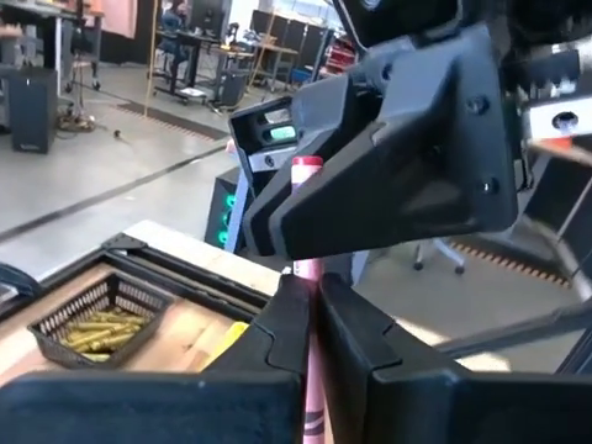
Which of these two is further from the camera: the spot at (x=206, y=329), the spot at (x=56, y=54)? Return JSON.

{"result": "spot at (x=56, y=54)"}

What depth does the camera see the spot at (x=452, y=148) at? (Unit: feet) Return JSON.

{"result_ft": 0.4}

How far into the scene is the spot at (x=217, y=53), counting from the camera? (Unit: feet) Return JSON.

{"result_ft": 17.9}

Which one is deeper in the image, the spot at (x=126, y=312) or the spot at (x=300, y=38)? Return JSON.

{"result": "spot at (x=300, y=38)"}

